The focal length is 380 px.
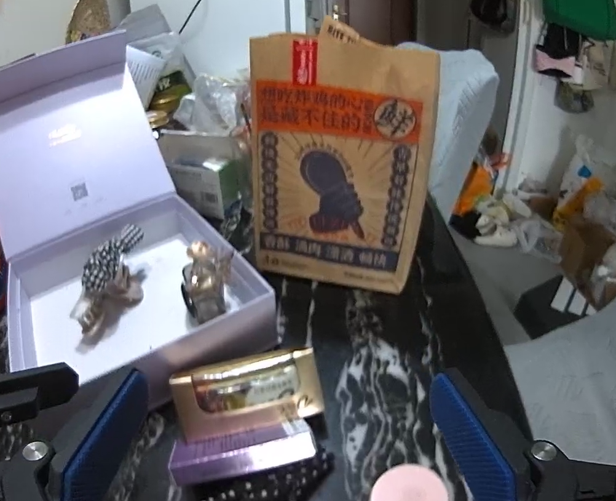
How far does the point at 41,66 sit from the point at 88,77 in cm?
7.3

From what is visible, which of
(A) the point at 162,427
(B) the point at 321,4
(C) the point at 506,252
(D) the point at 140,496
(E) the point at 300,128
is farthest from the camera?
(B) the point at 321,4

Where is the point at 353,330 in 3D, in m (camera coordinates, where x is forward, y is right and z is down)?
(0.336, 0.041, 0.072)

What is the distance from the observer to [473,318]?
0.345 meters

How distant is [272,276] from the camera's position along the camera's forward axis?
1.307 ft

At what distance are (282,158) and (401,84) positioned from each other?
12.2 cm

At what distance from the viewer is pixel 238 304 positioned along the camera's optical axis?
358 millimetres

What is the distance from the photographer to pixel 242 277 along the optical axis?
1.100ft

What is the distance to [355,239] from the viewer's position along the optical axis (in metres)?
0.351

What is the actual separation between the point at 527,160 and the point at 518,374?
1632 mm

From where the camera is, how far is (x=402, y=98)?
26.8 centimetres

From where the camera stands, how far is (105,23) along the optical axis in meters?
0.657

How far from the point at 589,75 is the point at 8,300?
2244 millimetres

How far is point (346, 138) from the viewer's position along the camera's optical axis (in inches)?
11.96

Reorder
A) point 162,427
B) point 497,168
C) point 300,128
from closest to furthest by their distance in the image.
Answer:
1. point 162,427
2. point 300,128
3. point 497,168

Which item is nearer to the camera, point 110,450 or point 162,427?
point 110,450

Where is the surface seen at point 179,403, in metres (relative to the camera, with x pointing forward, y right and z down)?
(0.223, -0.084, 0.100)

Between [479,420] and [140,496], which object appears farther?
[140,496]

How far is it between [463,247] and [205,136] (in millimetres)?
1523

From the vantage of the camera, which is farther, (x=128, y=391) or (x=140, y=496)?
(x=140, y=496)

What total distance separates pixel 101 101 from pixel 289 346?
0.386 m

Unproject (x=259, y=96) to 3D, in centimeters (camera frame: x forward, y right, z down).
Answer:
(29.6, -4.0, -12.8)

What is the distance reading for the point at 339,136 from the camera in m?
0.303
